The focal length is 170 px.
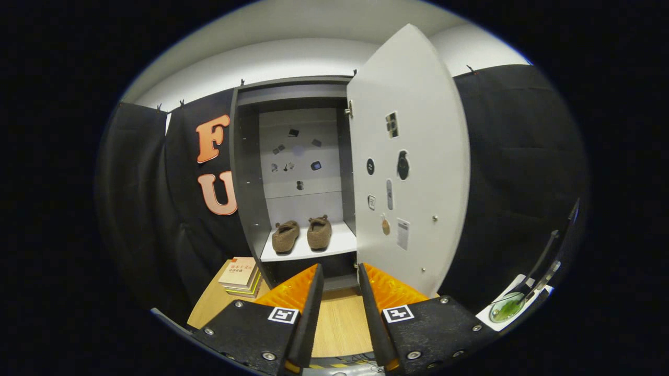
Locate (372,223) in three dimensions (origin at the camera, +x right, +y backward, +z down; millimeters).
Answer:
(73, -371, 72)

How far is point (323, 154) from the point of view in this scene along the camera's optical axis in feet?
2.373

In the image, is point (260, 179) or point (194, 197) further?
point (194, 197)

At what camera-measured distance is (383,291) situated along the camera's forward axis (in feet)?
0.321

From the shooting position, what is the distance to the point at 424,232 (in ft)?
0.656

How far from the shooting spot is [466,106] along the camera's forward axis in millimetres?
602

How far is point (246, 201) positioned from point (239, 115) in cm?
28.1

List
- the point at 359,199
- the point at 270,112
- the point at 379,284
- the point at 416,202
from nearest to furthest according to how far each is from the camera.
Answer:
the point at 379,284, the point at 416,202, the point at 359,199, the point at 270,112

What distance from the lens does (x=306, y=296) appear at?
95 millimetres

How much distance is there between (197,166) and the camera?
723mm

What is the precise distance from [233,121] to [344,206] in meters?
0.560

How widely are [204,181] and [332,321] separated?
1002 mm

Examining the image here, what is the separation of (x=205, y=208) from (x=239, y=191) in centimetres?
66.8

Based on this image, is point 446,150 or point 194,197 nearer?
point 446,150

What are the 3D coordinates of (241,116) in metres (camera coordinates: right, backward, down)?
(-0.268, -0.365, -0.245)

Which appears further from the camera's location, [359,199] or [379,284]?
[359,199]

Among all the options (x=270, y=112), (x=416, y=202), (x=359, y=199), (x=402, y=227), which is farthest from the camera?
(x=270, y=112)

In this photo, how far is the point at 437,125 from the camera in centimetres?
14.9

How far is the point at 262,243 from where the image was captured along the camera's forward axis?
53.1 centimetres

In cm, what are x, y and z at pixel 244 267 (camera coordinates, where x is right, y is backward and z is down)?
(-44.8, -65.0, 39.1)

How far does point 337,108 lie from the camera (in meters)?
0.662

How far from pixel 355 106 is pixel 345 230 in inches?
20.17

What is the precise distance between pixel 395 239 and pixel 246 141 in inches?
19.71
